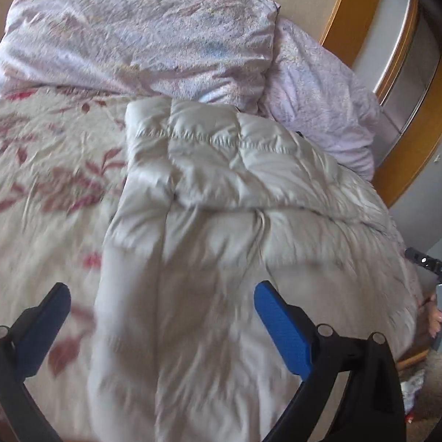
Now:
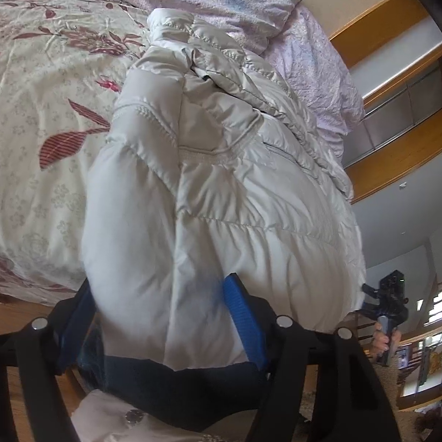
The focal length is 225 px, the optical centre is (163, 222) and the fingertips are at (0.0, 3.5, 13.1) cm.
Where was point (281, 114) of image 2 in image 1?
[291, 200]
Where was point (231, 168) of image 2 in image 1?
[226, 328]
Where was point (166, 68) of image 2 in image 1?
[141, 227]
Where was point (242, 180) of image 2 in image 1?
[238, 337]
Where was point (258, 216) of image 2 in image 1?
[250, 375]
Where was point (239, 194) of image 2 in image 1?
[228, 362]
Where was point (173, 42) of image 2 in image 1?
[147, 169]
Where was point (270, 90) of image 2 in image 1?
[275, 169]
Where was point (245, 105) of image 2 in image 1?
[244, 221]
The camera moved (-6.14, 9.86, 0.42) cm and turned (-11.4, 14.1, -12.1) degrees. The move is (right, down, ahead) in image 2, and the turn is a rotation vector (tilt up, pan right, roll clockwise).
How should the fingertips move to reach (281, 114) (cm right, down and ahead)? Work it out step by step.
Same point in image 1: (291, 200)
Lens distortion: too large to triangulate
Depth by eye ≈ 24.5 cm
Right of the camera ≈ 15.7 cm
Down from the camera ≈ -14.5 cm
From the fingertips = (right, down, depth) − fingertips = (15.7, -14.5, 24.5) − (0.0, 3.5, 13.1) = (15.7, -18.0, 11.4) cm
Between the fingers? no
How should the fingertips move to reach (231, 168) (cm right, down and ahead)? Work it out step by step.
Same point in image 1: (226, 328)
Lens distortion: too large to triangulate
Depth by eye ≈ 14.9 cm
Right of the camera ≈ 4.8 cm
Down from the camera ≈ -3.8 cm
From the fingertips = (right, down, depth) − fingertips = (4.8, -3.8, 14.9) − (0.0, 3.5, 13.1) = (4.8, -7.3, 1.8) cm
Between the fingers? no
